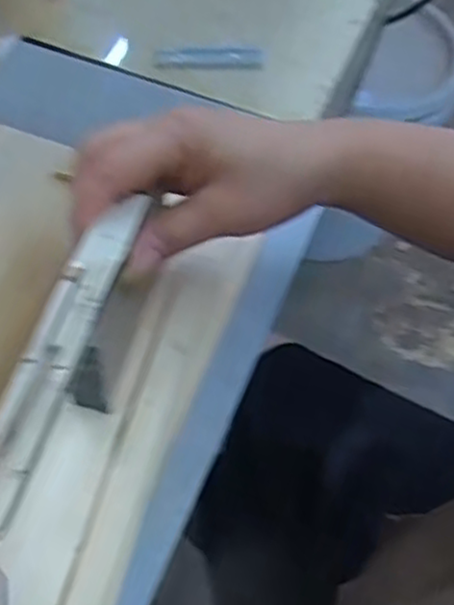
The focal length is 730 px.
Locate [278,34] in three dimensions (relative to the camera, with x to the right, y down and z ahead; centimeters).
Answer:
(4.0, -20.7, 55.6)

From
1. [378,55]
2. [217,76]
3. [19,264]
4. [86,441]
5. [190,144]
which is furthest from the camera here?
[378,55]

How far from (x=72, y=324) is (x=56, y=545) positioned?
0.103 metres

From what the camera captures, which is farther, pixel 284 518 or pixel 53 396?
pixel 284 518

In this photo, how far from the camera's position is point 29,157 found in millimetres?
426

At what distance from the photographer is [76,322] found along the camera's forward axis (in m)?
0.276

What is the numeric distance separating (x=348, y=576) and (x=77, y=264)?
237 mm

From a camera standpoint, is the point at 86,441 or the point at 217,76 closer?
the point at 86,441

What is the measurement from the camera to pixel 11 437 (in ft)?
0.822

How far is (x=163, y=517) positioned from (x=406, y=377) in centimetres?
93.6

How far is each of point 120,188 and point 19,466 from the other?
4.69 inches

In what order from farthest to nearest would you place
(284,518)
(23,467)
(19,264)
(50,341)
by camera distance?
(284,518), (19,264), (50,341), (23,467)

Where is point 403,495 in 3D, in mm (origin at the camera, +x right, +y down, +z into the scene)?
(103, 112, 437)

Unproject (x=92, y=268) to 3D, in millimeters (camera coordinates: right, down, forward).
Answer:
(-53, -14, 289)

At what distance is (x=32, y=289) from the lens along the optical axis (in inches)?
14.88

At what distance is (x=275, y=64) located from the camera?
0.537 metres

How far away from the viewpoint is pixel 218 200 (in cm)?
31.0

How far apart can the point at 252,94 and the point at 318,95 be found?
0.160ft

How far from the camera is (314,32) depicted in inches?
22.15

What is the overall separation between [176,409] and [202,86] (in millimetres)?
259

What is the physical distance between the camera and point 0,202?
1.324 ft

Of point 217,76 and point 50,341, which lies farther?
point 217,76

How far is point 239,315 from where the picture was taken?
417mm
